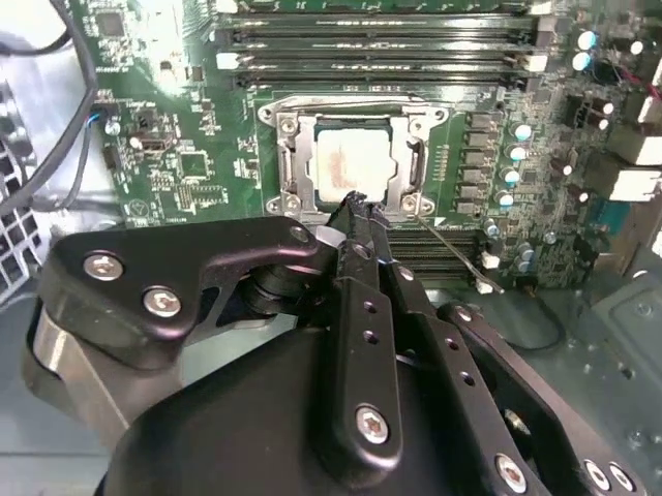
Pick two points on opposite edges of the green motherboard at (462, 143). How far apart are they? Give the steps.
Real size ≈ 29.2 cm
Edge pixels: (104, 143), (655, 143)
Size in pixels = 655 − 104 = 551 px
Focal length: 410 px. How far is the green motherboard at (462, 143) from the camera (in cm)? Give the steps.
Depth = focal length × real size ÷ size in pixels = 410 × 29.2 ÷ 551 = 21.7 cm
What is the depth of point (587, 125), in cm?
22.4
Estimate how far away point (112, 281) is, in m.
0.07
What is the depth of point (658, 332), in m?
0.20
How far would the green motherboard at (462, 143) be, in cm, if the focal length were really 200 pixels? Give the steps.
Depth = focal length × real size ÷ size in pixels = 200 × 29.2 ÷ 551 = 10.6 cm
